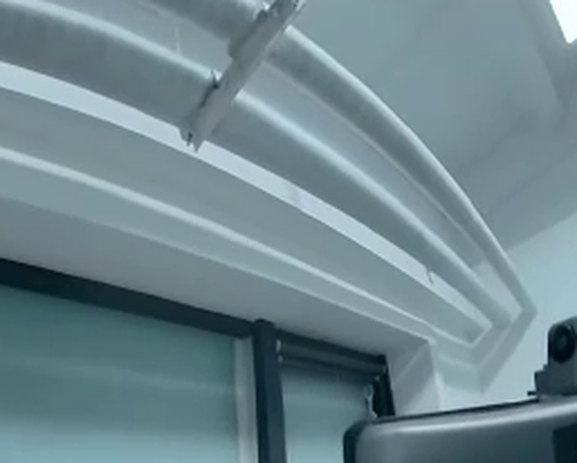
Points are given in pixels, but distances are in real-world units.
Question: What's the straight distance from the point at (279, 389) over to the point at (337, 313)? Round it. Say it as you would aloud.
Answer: fifteen inches

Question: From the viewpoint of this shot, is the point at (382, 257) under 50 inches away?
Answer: nope

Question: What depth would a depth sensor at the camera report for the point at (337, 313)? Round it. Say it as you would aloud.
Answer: fifty-three inches

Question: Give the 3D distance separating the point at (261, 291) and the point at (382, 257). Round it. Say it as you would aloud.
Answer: twenty-four inches

